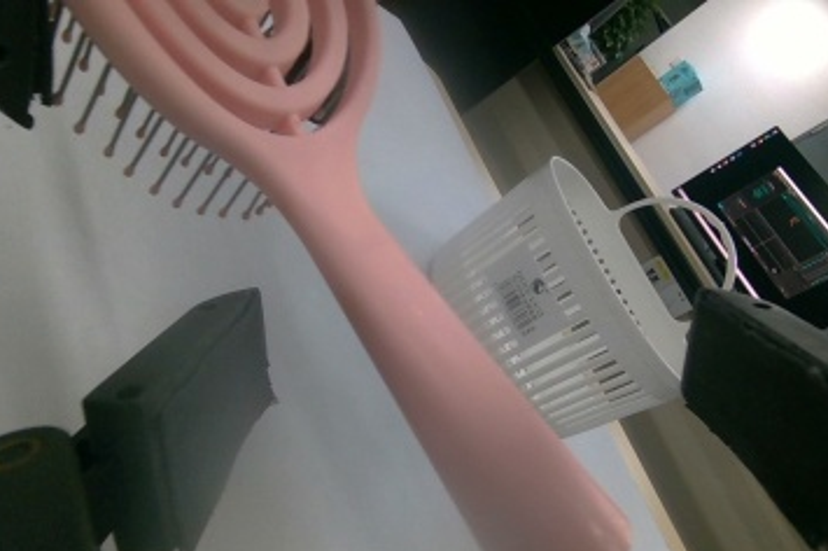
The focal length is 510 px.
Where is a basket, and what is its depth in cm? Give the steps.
Position in the image: (542, 283)
Opposite edges: (492, 205), (654, 405)
Size in the image = √((654 − 492)² + (405 − 205)²) = 257 px
Actual size ≈ 14.3 cm
Distance = focal length × actual size / size in the image = 510 × 14.3 / 257 = 28.4 cm
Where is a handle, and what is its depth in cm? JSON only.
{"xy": [539, 512], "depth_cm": 9.4}
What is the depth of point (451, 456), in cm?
9.7
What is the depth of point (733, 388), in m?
0.086
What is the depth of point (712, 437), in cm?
135.3
